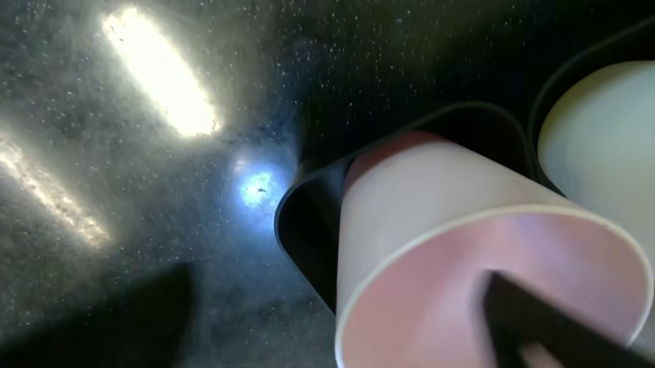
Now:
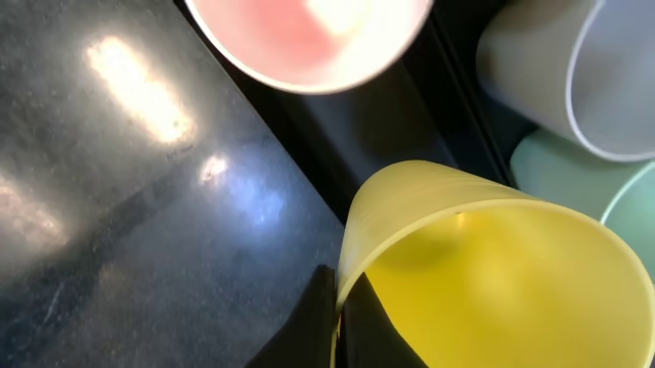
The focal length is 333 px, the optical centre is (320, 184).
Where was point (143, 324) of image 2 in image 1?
out of view
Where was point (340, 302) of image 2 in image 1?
on the gripper
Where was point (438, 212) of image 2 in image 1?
moved
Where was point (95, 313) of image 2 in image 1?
out of view
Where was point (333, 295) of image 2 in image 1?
on the gripper
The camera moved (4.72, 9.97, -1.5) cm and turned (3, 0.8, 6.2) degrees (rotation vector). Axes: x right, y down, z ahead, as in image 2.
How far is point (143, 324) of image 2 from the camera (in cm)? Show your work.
Match in image 1: out of view, so can't triangulate
Depth by eye ~ 23.4 cm
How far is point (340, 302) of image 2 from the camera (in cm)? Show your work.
Match in image 1: it moves with the camera, so can't triangulate
Depth by eye ~ 7.7 cm
